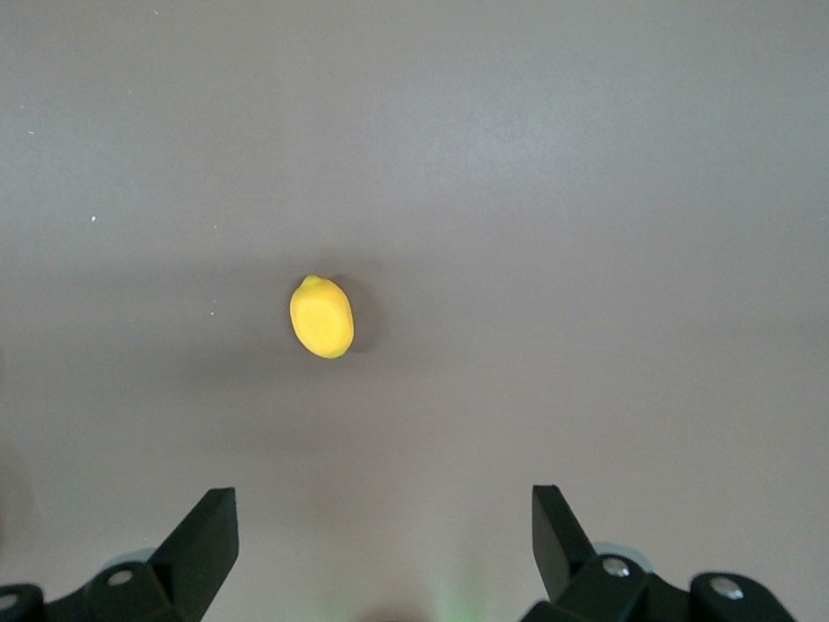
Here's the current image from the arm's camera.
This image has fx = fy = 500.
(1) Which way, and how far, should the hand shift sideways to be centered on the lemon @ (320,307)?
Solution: Left: 8.5cm
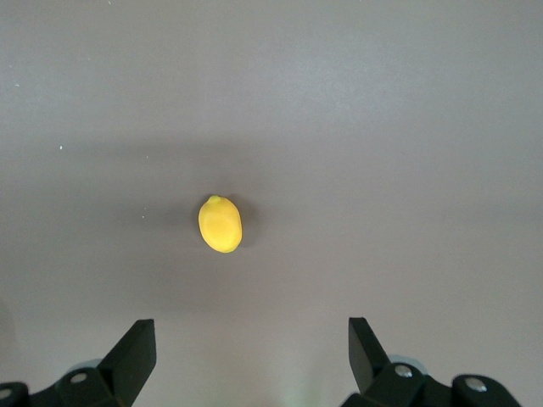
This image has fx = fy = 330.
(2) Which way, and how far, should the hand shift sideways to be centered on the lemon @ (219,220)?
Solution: Left: 6.6cm
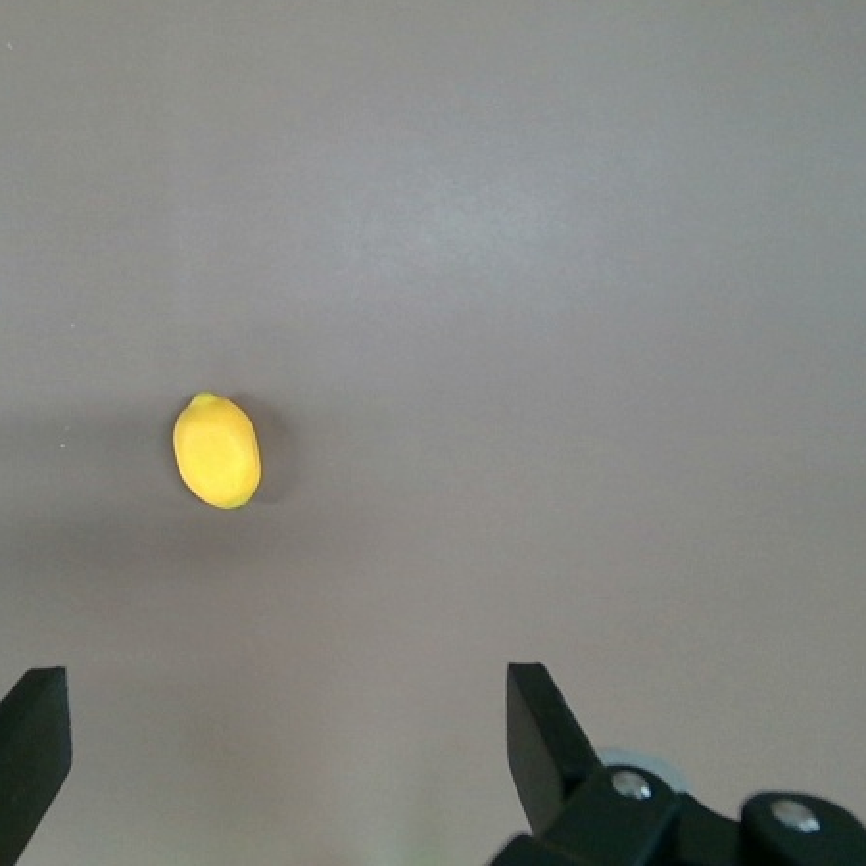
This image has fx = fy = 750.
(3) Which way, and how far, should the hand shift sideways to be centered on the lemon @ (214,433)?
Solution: Left: 7.6cm
